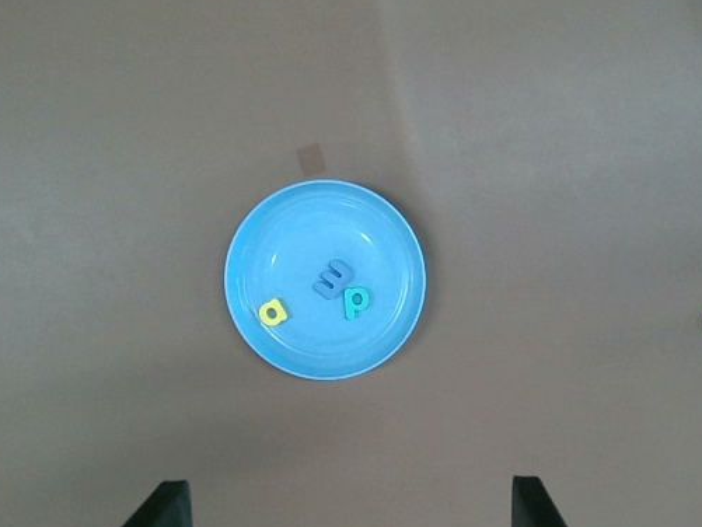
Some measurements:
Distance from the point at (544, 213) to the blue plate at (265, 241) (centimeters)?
28.6
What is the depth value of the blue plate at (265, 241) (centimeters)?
55.3
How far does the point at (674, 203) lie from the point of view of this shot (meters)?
0.546
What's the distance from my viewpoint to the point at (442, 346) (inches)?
22.1
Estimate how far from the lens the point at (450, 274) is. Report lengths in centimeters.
55.7
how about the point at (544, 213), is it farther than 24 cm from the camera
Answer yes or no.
yes
